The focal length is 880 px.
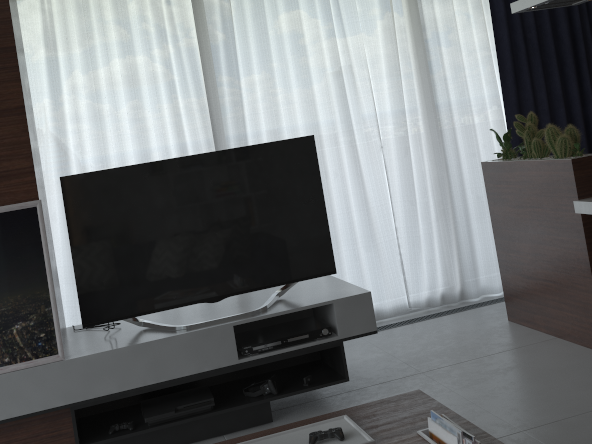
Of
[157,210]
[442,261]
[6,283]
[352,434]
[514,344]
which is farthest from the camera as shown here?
[442,261]

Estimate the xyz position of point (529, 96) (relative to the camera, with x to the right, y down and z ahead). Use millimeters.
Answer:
(1635, -870, 6059)

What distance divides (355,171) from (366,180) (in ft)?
0.40

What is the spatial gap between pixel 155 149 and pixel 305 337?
1.93 meters

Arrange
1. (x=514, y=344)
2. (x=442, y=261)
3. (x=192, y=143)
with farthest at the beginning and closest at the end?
(x=442, y=261)
(x=192, y=143)
(x=514, y=344)

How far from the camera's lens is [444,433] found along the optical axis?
8.71 feet

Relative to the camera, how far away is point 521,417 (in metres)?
3.75

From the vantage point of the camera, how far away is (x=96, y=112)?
17.9 feet

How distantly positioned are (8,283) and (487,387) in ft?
7.23

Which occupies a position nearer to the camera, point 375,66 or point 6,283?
point 6,283

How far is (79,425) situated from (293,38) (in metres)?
2.72

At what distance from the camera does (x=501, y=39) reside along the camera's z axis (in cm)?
600

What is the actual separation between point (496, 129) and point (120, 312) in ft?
10.1

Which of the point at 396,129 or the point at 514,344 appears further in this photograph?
the point at 396,129

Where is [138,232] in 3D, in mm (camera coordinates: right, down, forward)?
(-738, 43, 4252)

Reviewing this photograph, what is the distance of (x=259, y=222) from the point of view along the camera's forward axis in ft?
14.4

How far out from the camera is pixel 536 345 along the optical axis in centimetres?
475

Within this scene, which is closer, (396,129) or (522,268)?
(522,268)

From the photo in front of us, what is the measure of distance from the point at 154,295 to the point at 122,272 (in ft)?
0.61

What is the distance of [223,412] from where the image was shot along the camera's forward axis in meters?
4.18

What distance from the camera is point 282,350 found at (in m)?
4.23

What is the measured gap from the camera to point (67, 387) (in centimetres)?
402

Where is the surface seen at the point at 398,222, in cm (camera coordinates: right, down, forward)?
(69, 0, 597)
